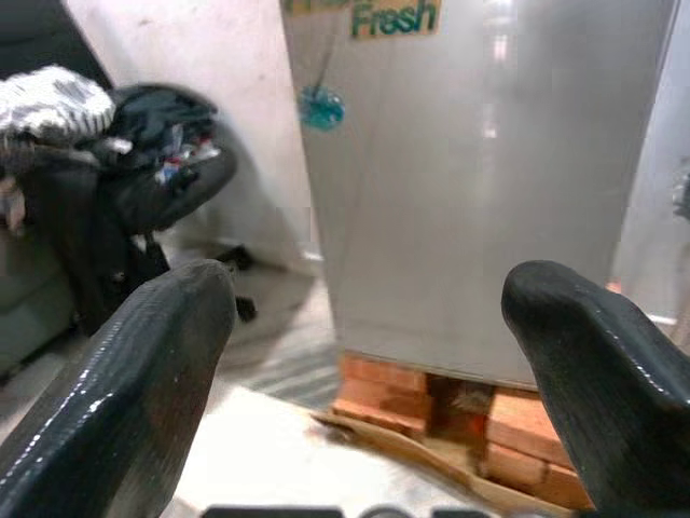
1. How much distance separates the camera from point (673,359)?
6.3 cm
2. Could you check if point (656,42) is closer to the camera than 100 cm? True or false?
true
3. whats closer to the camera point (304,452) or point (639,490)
point (639,490)
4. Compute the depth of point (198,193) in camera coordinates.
110.8 cm
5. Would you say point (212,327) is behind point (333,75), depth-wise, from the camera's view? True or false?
false
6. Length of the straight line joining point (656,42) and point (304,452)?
90.9 cm
